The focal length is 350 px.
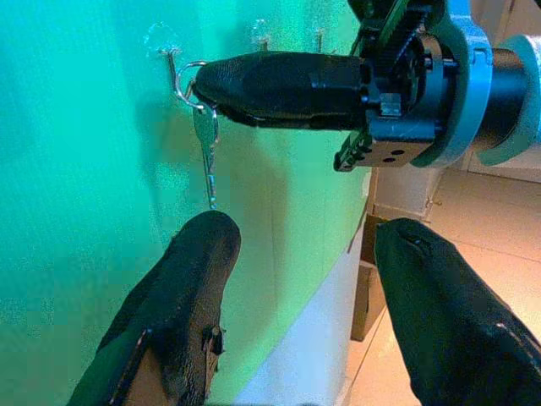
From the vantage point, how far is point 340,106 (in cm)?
13.6

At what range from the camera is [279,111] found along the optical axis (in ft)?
0.45

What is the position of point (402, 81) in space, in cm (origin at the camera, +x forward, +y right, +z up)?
(13.7, 5.2, 4.9)

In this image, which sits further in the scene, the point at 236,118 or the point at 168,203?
the point at 168,203

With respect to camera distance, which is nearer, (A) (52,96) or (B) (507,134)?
(A) (52,96)

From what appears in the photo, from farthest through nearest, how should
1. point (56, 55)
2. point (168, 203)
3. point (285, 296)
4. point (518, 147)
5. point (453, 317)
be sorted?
point (285, 296)
point (168, 203)
point (518, 147)
point (56, 55)
point (453, 317)

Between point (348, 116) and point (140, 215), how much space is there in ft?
0.36

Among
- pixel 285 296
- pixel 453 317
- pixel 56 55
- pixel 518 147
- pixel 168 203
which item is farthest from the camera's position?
pixel 285 296

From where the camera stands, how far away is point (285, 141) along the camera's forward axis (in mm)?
286

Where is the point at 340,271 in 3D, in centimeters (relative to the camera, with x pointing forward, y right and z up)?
(54.4, 10.6, -10.9)

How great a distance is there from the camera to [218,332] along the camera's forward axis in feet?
0.27

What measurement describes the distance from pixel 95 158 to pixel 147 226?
4.7 cm

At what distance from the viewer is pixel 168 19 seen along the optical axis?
0.521 feet

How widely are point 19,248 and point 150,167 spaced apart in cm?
6.5

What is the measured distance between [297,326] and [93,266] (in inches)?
12.62

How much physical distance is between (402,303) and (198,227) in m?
0.06

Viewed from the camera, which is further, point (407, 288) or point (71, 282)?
point (71, 282)

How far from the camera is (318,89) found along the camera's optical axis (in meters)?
0.13

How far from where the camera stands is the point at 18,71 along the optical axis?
11.3cm

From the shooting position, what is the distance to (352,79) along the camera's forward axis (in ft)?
0.44

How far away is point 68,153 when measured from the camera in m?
0.13

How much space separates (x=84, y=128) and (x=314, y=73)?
9.4 cm

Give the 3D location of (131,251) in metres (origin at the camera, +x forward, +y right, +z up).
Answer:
(0.173, -0.072, -0.024)
